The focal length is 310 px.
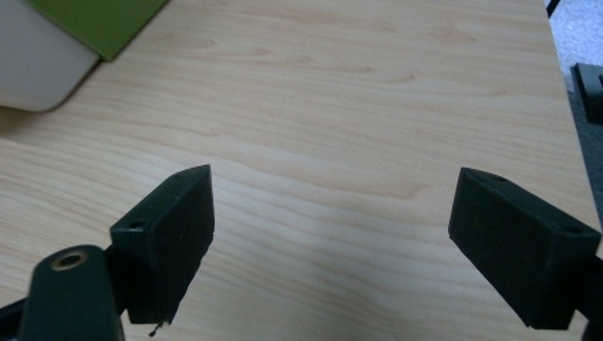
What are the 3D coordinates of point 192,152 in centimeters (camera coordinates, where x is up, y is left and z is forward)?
(1.1, 7.0, 20.0)

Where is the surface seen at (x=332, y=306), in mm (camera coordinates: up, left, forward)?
(-66, -15, 149)

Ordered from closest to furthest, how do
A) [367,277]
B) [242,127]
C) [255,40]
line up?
[367,277] < [242,127] < [255,40]

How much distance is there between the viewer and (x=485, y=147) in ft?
0.651

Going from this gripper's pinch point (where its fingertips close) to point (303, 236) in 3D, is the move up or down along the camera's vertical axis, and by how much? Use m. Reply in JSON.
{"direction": "down", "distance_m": 0.029}

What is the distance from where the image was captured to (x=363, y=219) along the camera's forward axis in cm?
17.2

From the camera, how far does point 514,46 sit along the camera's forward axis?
0.835 ft

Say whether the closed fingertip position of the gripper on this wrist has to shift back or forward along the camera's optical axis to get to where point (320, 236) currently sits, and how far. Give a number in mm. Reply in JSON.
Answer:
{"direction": "forward", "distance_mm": 55}

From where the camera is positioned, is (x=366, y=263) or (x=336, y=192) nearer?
(x=366, y=263)

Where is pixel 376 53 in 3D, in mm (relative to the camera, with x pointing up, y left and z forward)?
(96, -61, 252)

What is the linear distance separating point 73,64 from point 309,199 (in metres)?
0.200

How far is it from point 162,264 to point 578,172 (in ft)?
0.764

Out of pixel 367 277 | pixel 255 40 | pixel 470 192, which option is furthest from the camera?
pixel 255 40

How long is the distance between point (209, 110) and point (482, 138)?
0.612ft

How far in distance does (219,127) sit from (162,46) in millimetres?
113

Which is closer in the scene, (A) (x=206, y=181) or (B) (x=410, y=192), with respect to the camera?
(A) (x=206, y=181)

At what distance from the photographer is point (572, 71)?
1.170 metres

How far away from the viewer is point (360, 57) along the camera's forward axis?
0.819ft

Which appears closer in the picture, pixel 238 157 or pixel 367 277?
pixel 367 277

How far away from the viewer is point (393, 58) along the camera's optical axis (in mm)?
248

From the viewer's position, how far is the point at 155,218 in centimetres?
6.7

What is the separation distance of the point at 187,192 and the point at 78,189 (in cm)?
14.9

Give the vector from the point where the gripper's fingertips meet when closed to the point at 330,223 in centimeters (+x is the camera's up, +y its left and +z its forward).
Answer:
(-2.3, -0.8, 5.9)

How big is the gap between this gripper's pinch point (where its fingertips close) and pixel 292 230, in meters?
0.064

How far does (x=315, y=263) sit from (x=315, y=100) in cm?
11.8

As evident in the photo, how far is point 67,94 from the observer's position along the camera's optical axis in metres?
0.225

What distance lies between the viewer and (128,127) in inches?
8.36
